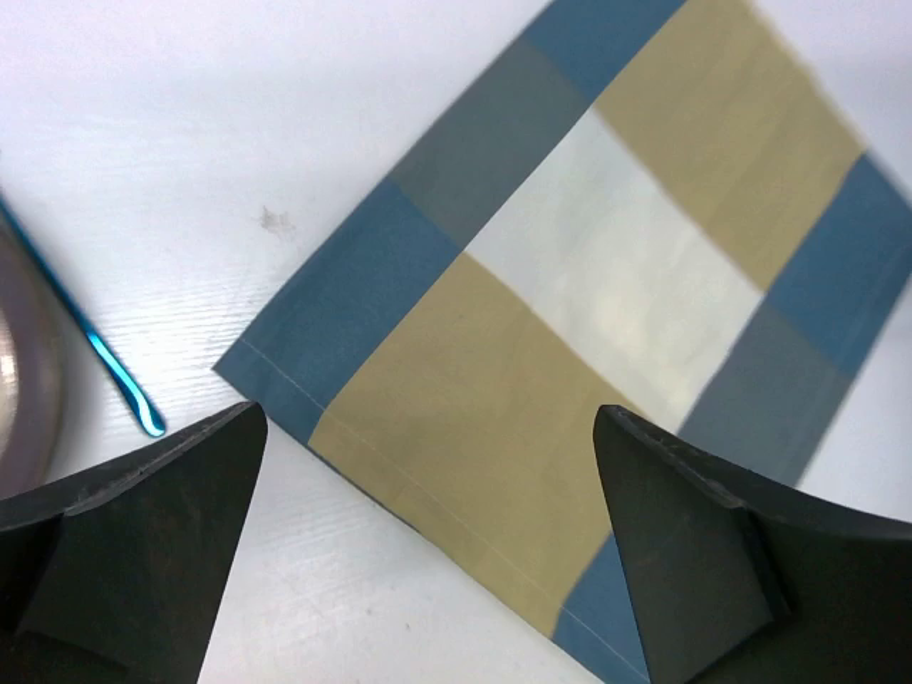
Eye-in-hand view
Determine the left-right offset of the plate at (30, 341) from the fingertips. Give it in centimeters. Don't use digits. twenty centimetres left
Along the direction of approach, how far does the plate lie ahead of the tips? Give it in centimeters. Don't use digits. nine centimetres
